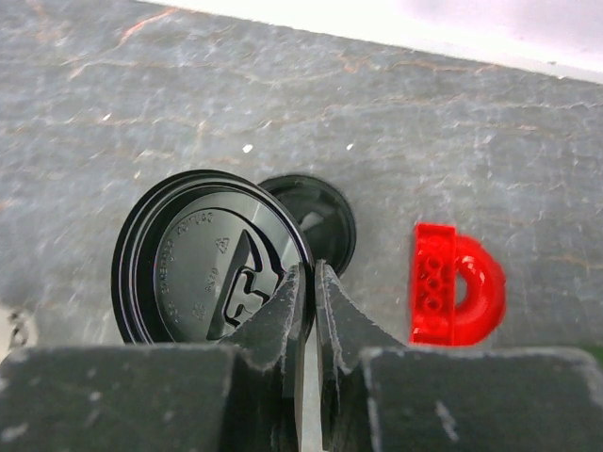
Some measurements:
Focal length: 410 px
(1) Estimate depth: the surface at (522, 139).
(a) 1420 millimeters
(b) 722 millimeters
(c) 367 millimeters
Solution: (c) 367 millimeters
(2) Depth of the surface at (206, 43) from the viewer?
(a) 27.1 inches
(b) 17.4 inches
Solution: (b) 17.4 inches
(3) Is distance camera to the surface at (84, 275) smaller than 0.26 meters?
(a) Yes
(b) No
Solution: (b) No
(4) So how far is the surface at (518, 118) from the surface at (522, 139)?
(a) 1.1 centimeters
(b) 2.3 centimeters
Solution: (b) 2.3 centimeters
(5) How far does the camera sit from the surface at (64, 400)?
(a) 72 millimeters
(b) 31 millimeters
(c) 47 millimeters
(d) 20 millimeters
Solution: (b) 31 millimeters
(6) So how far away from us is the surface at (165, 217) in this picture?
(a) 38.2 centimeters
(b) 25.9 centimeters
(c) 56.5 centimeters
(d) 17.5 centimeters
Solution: (d) 17.5 centimeters
